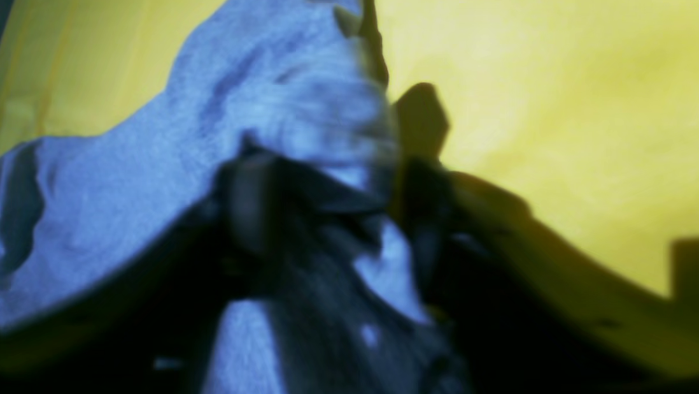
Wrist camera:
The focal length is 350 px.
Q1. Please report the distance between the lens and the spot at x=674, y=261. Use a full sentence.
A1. Measured from the camera, the spot at x=674, y=261 is 0.091 m away.

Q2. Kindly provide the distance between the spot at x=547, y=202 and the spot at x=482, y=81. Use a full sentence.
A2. The distance separating the spot at x=547, y=202 and the spot at x=482, y=81 is roughly 0.049 m.

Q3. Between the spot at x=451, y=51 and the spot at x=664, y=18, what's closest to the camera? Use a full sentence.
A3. Of the spot at x=451, y=51 and the spot at x=664, y=18, the one in front from the camera's view is the spot at x=664, y=18.

